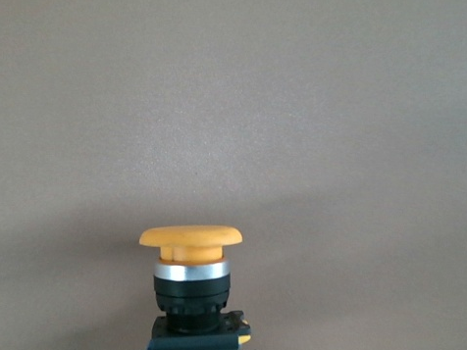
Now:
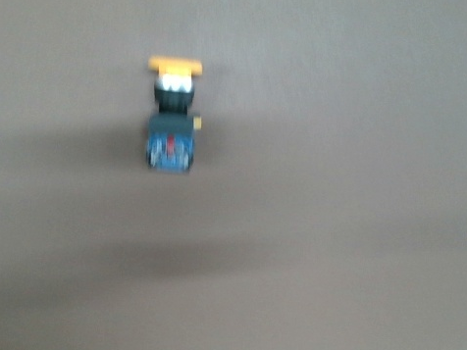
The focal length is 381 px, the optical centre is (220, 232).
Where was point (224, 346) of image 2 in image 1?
out of view
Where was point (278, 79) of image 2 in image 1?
[257, 175]
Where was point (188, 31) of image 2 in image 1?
[130, 142]
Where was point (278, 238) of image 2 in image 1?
out of view
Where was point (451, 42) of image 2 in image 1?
[460, 87]
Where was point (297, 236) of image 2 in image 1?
out of view
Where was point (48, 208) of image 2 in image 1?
out of view
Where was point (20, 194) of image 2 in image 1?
out of view
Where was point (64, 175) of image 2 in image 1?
out of view
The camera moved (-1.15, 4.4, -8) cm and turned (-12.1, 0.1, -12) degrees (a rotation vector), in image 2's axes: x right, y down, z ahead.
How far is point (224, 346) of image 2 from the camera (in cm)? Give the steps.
Match in image 1: out of view, so can't triangulate
Depth by eye ≈ 37.3 cm
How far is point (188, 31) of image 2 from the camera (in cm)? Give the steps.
Match in image 1: (130, 142)
Lens distortion: small
Without the rotation = (130, 142) rotated by (12.1, -0.1, 12) degrees = (153, 33)
Shift in x = 153 - 188 = -35 px
Pixels from centre = 153 - 220 = -67 px
Depth = (focal length × move right - pixels from centre × move ahead) / shift = (381 × (-1.15) - (-67) × (-8)) / (-35) = (-438.15 - 536) / (-35) = -974.15 / (-35) = 27.8 cm
